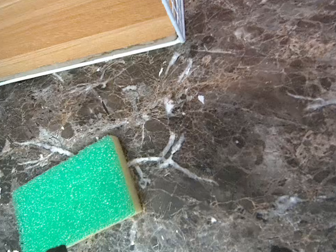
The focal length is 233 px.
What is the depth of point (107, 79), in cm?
24.9
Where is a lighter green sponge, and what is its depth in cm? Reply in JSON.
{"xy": [76, 197], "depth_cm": 20.8}
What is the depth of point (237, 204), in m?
0.184
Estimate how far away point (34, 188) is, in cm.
22.3
